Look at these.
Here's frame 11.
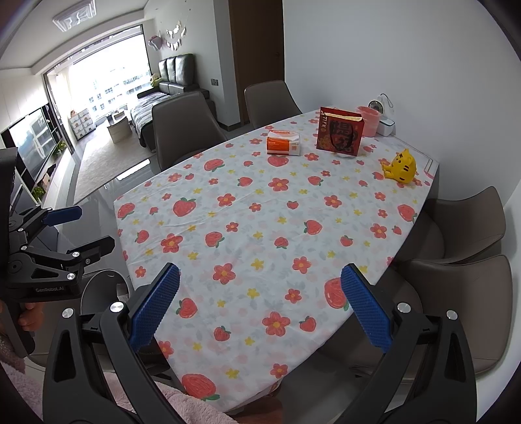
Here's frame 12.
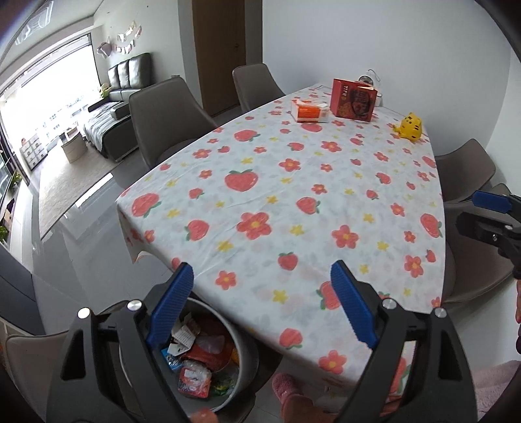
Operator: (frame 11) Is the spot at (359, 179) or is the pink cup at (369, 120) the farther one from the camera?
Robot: the pink cup at (369, 120)
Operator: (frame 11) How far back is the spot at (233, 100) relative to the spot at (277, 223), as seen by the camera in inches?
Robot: 69.6 inches
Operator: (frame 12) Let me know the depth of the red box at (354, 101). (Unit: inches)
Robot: 26.5 inches
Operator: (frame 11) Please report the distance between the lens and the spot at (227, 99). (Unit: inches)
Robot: 88.4 inches
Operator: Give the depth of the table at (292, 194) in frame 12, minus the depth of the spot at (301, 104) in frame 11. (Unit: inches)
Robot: -36.4 inches
